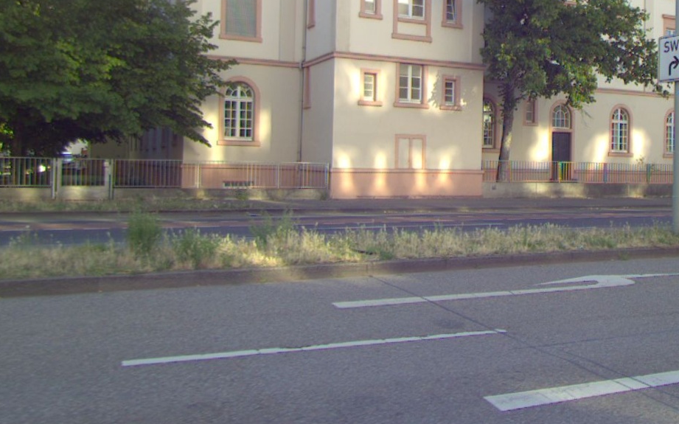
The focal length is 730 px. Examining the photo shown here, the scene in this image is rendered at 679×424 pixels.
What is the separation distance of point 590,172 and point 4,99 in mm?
24485

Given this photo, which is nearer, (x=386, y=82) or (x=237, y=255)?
(x=237, y=255)

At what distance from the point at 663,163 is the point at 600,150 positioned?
4091 mm

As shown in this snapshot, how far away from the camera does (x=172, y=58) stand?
22427mm

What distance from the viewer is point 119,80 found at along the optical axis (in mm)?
22649

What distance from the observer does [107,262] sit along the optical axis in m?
8.22

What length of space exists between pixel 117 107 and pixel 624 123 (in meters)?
23.8

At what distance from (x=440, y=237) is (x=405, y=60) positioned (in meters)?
16.7

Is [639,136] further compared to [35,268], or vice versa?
[639,136]

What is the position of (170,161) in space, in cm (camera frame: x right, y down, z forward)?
(-633, -190, 2880)

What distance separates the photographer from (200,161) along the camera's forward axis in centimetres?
2704

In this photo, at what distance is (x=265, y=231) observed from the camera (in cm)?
961

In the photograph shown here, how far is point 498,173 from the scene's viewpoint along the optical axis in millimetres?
28441

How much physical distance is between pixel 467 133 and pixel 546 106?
26.1 feet

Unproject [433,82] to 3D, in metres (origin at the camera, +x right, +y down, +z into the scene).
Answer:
(3.39, -4.47, 25.77)

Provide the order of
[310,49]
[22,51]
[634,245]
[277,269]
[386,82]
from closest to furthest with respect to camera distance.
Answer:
[277,269], [634,245], [22,51], [386,82], [310,49]

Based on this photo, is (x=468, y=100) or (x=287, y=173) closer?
(x=468, y=100)

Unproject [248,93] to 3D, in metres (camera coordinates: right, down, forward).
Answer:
(-3.36, -4.27, 27.56)

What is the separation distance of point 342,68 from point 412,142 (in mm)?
3566

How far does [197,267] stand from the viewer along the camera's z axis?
27.0 ft

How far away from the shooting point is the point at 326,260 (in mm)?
8702

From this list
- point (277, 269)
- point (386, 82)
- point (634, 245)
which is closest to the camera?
point (277, 269)

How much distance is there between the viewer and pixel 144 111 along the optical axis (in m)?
23.4
